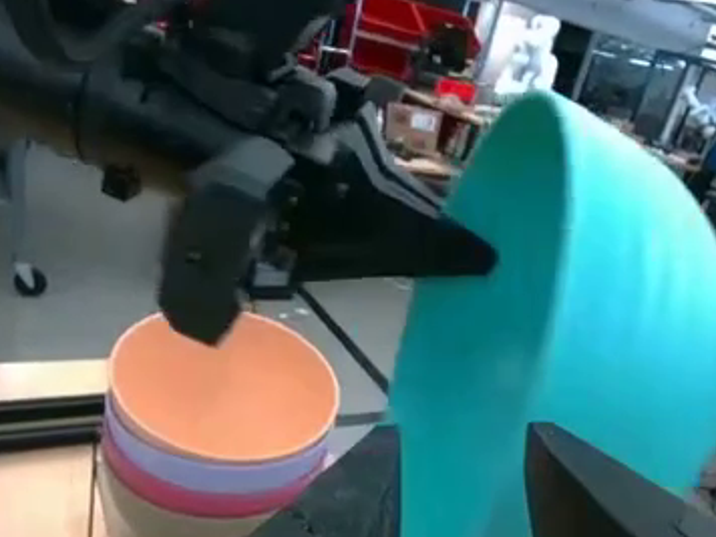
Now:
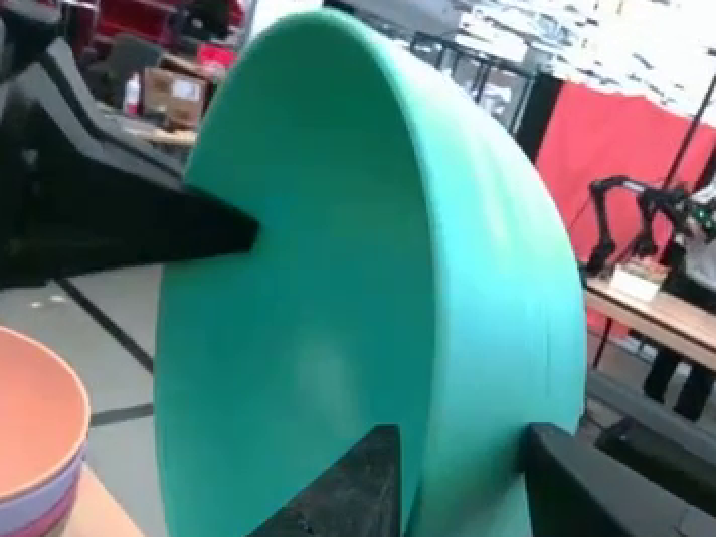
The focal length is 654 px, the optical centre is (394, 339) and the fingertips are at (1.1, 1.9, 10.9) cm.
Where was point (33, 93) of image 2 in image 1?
[351, 143]
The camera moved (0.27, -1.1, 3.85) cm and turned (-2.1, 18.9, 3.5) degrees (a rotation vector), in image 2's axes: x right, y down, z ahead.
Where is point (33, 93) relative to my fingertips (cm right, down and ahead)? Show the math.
Same point in image 1: (351, 143)
Lens distortion: small
Corrected for the turn = (351, 143) rotated by (2.1, -18.9, -3.5) degrees = (105, 109)
Parallax in x = 105 - 33 = 72 px
Pixels from centre = 105 - 394 = -289 px
Depth = (focal length · move right - pixels from centre · move ahead) / parallax = (654 · 0.27 - (-289) · 3.85) / 72 = (176.58 - (-1112.65)) / 72 = 1289.23 / 72 = 17.9 cm
Right of the camera = (x - centre x) · depth / focal length = (33 - 394) · 17.9 / 654 = -9.9 cm
Down from the camera = (y - centre y) · depth / focal length = (93 - 339) · 17.9 / 654 = -6.7 cm
From the fingertips = (right, down, depth) - fingertips = (-9.9, -6.7, 17.9) - (1.1, 1.9, 10.9) = (-11.0, -8.6, 7.0) cm
If I closed now, would that point be between the fingertips? no
